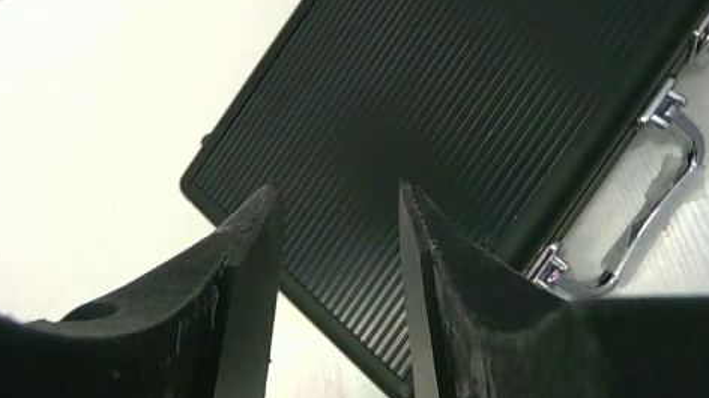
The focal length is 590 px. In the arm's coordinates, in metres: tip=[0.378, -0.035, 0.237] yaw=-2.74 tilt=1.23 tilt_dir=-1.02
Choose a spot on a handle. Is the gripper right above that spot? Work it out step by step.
Handle: at (654, 199)
Going straight down, the gripper lands at: (510, 266)
Error right in the picture ≈ 0.081 m
Error up in the picture ≈ 0.031 m
Picture right, in the arm's axes = (cos(yaw), sin(yaw)) = (cos(-2.74), sin(-2.74)) = (-0.920, -0.391)
Picture up, in the arm's axes = (-sin(yaw), cos(yaw)) = (0.391, -0.920)
Move = error right · picture right + error up · picture up = 0.081 · (-0.920, -0.391) + 0.031 · (0.391, -0.920) = (-0.062, -0.060) m
Goal = tip + move = (0.378, -0.035) + (-0.062, -0.060) = (0.316, -0.095) m
Length of the move = √((-0.062)² + (-0.060)²) = 0.086 m
Lined up (within 0.02 m)? 0.086 ≥ 0.02, so no
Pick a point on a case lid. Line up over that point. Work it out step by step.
Case lid: at (511, 12)
Going straight down, the gripper lands at: (510, 266)
Error right in the picture ≈ 0.024 m
Error up in the picture ≈ 0.127 m
Picture right, in the arm's axes = (cos(yaw), sin(yaw)) = (cos(-2.74), sin(-2.74)) = (-0.920, -0.391)
Picture up, in the arm's axes = (-sin(yaw), cos(yaw)) = (0.391, -0.920)
Move = error right · picture right + error up · picture up = 0.024 · (-0.920, -0.391) + 0.127 · (0.391, -0.920) = (0.028, -0.126) m
Goal = tip + move = (0.378, -0.035) + (0.028, -0.126) = (0.406, -0.161) m
Length of the move = √(0.028² + (-0.126)²) = 0.129 m
Lined up already (within 0.02 m)? 0.129 ≥ 0.02, so no
